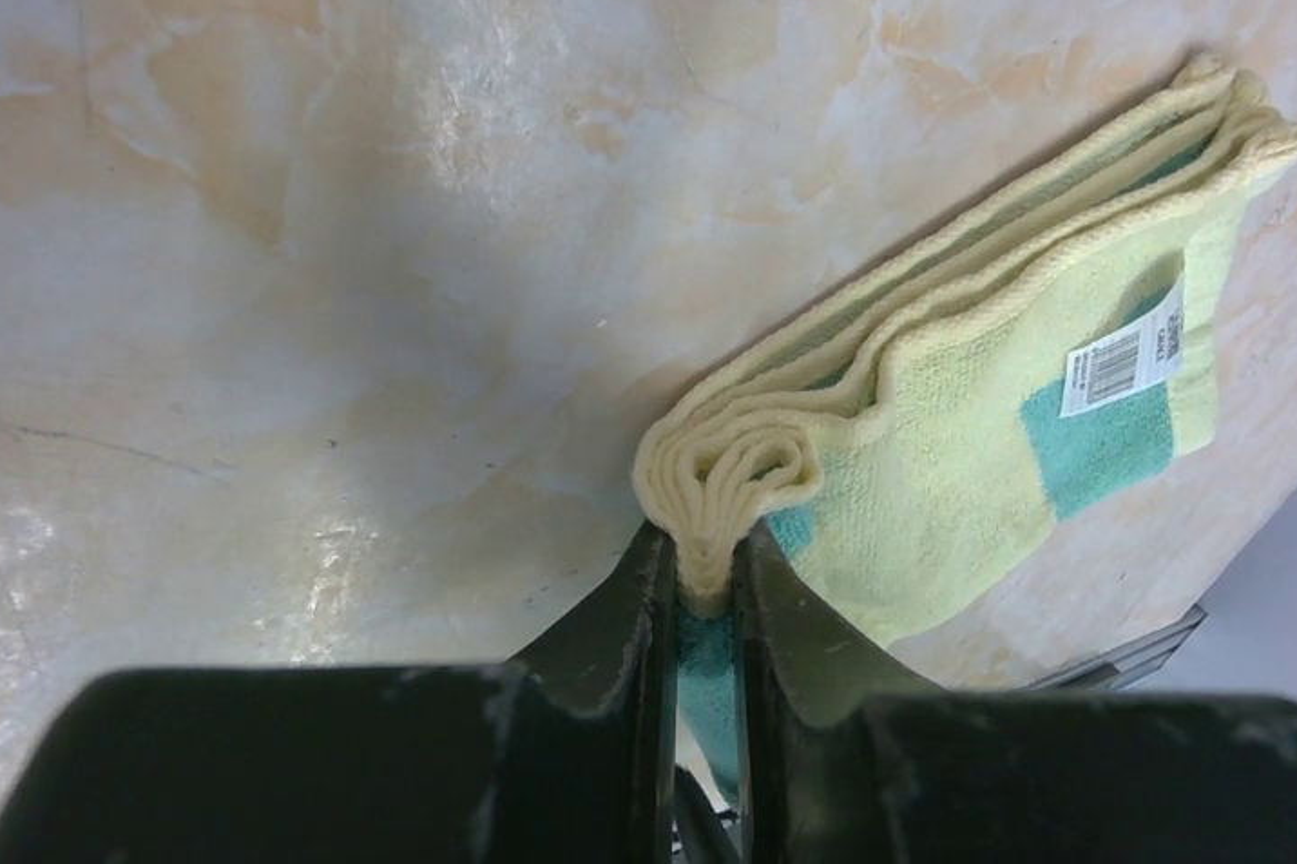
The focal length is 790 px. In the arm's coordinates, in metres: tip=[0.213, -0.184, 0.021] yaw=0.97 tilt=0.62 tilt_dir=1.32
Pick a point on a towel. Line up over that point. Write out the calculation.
Towel: pixel (877, 433)
Spot straight below the gripper: (668, 489)
Offset right in the image ≈ 0.038 m
Offset up in the image ≈ 0.010 m
Image right, in the arm's axes = (cos(yaw), sin(yaw)) = (cos(0.97), sin(0.97)) = (0.565, 0.825)
Image up, in the arm's axes = (-sin(yaw), cos(yaw)) = (-0.825, 0.565)
Move = offset right * image right + offset up * image up = 0.038 * (0.565, 0.825) + 0.010 * (-0.825, 0.565) = (0.013, 0.037) m
Target = tip + move = (0.213, -0.184) + (0.013, 0.037) = (0.226, -0.147) m
Distance to move = sqrt(0.013^2 + 0.037^2) = 0.039 m
Lined up before the move (within 0.02 m)? 0.039 >= 0.02, so no
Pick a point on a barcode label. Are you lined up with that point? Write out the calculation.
Barcode label: pixel (1124, 364)
Spot straight below the gripper: (668, 489)
Offset right in the image ≈ 0.127 m
Offset up in the image ≈ -0.004 m
Image right, in the arm's axes = (cos(yaw), sin(yaw)) = (cos(0.97), sin(0.97)) = (0.565, 0.825)
Image up, in the arm's axes = (-sin(yaw), cos(yaw)) = (-0.825, 0.565)
Move = offset right * image right + offset up * image up = 0.127 * (0.565, 0.825) + (-0.004) * (-0.825, 0.565) = (0.075, 0.103) m
Target = tip + move = (0.213, -0.184) + (0.075, 0.103) = (0.288, -0.081) m
Distance to move = sqrt(0.075^2 + 0.103^2) = 0.127 m
Lined up (within 0.02 m)? 0.127 >= 0.02, so no
